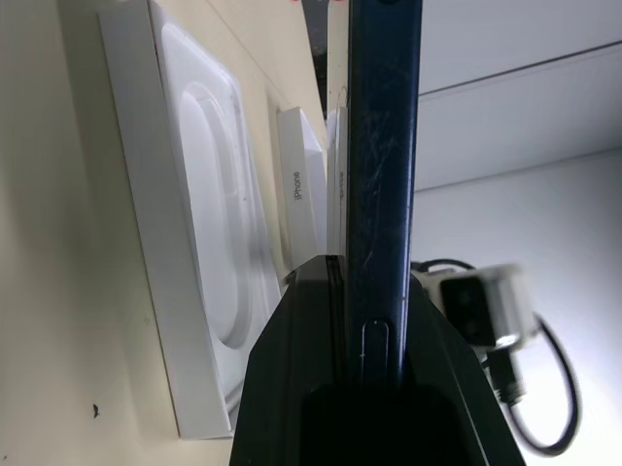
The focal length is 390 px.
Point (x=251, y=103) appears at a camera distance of 33.9 cm.
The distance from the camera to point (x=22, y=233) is 10.9 cm.
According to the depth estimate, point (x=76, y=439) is 11.3 cm from the camera.
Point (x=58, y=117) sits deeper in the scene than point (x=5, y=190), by 2.3 cm.
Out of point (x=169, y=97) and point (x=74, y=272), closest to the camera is point (x=74, y=272).
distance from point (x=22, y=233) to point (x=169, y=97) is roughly 8.3 cm
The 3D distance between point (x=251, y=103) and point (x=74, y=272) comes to 25.2 cm.
